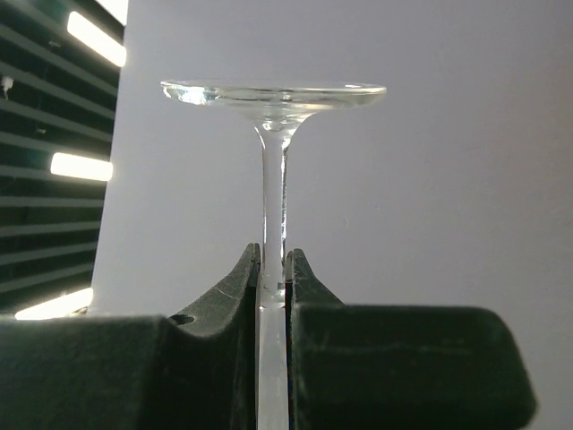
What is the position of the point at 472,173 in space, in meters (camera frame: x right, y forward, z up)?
(0.258, 0.504, 0.056)

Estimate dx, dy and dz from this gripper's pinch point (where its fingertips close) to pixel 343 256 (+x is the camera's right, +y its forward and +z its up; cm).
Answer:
(8.0, 39.5, -5.1)

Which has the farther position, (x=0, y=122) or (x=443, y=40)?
(x=0, y=122)

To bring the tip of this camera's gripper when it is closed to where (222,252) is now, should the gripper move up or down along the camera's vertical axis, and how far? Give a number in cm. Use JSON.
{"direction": "down", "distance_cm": 4.8}

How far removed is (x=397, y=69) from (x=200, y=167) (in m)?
0.34

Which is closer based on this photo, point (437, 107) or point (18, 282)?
point (437, 107)

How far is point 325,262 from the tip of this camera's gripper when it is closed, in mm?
409

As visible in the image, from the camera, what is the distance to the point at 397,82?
0.51 meters

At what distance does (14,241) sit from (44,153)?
0.52m

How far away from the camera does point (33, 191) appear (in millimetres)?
1977

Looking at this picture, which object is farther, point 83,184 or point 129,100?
point 83,184

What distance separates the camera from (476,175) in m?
0.50

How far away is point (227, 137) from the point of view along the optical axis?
0.56 m

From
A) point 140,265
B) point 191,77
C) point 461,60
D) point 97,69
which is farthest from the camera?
point 97,69

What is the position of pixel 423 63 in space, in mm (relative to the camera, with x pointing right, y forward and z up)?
(188, 502, 214)

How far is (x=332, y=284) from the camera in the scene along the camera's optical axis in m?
0.55

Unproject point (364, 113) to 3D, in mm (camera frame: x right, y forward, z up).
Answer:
(106, 521, 147)

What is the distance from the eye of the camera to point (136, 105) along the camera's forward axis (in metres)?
0.59

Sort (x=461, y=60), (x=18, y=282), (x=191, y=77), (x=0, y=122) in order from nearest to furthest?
(x=461, y=60)
(x=191, y=77)
(x=0, y=122)
(x=18, y=282)

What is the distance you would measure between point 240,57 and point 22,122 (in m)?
1.86

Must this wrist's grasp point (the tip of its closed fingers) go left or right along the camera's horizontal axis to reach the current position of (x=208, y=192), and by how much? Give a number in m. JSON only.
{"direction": "left", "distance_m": 0.136}

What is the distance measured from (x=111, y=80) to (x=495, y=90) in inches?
98.80

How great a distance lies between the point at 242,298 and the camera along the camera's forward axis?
90 millimetres

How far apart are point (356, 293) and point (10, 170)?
2048mm

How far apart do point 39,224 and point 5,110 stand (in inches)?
26.66

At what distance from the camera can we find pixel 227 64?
0.55 metres

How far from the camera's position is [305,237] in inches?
21.75
